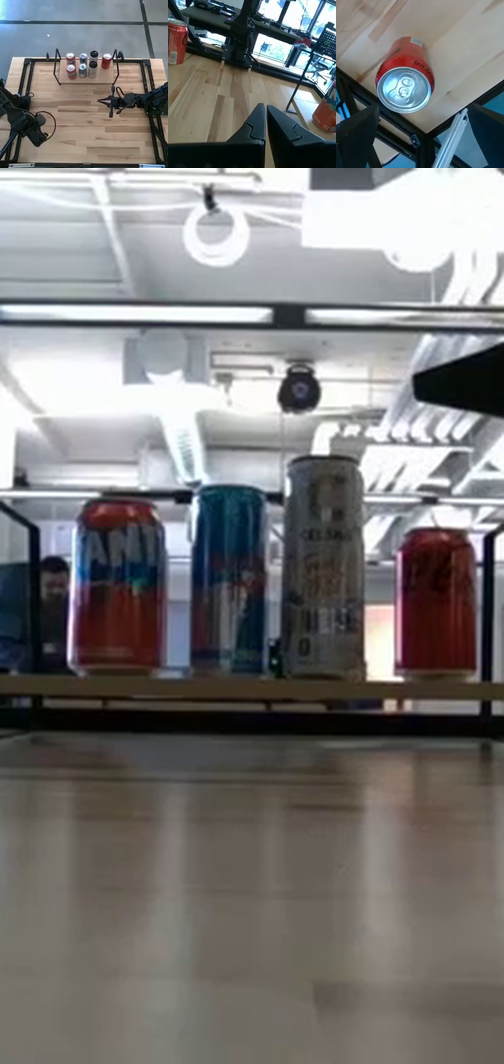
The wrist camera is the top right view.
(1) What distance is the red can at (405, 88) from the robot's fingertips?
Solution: 4.5 centimeters
